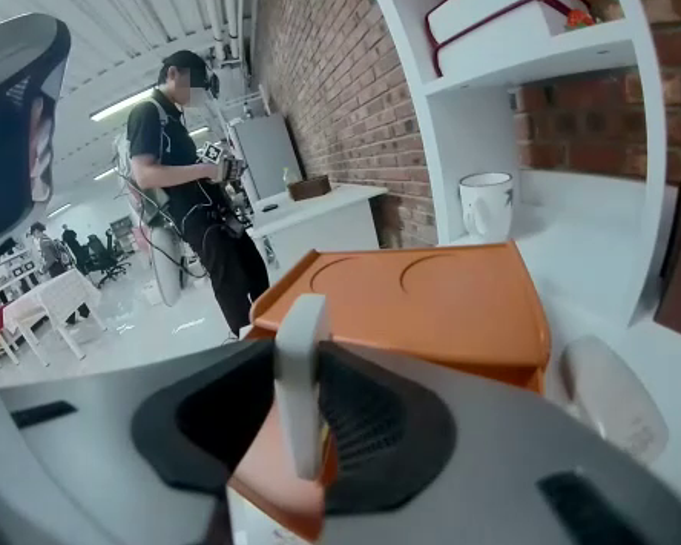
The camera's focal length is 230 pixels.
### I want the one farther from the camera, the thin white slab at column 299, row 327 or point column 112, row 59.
point column 112, row 59

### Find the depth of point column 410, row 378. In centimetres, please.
approx. 8 cm

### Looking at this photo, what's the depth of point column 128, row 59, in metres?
approx. 1.22 m

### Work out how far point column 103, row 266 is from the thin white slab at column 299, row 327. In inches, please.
approx. 200 in

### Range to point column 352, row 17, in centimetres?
approx. 58 cm

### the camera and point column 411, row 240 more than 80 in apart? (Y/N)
N

